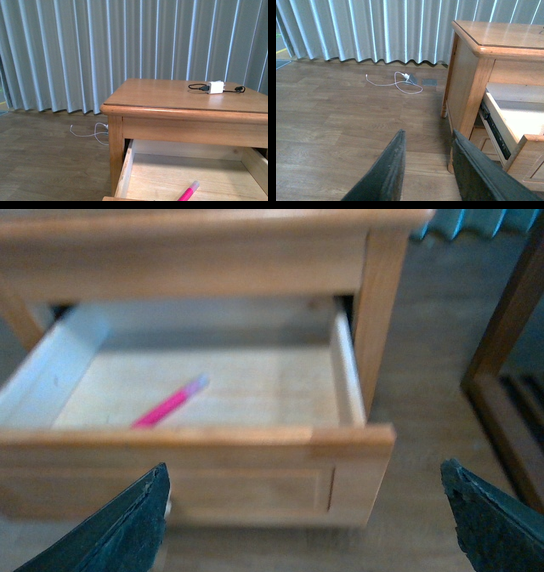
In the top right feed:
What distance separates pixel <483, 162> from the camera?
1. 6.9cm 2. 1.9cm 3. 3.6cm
1
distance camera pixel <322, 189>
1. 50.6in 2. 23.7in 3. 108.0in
2
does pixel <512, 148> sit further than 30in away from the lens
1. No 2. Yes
1
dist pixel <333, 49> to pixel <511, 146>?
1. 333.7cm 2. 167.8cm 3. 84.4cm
2
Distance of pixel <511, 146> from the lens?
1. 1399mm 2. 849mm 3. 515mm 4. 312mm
4
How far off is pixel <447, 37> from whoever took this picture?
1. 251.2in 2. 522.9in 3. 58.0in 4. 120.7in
3
